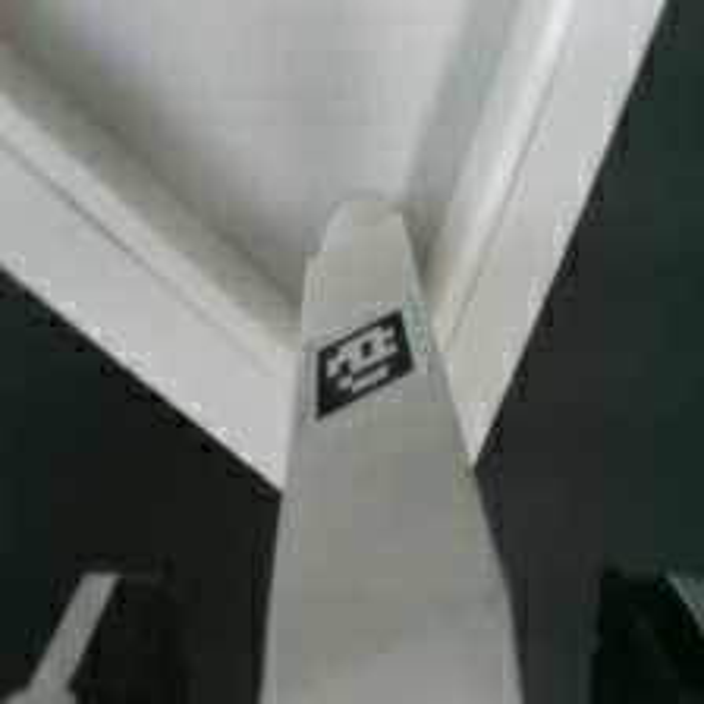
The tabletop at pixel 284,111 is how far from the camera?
0.171 m.

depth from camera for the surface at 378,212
0.171 m.

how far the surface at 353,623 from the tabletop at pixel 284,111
0.128 m.

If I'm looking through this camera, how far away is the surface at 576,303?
0.191 m.

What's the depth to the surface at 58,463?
0.196 m.

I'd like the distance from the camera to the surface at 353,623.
0.064 m.

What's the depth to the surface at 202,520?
0.205 m.

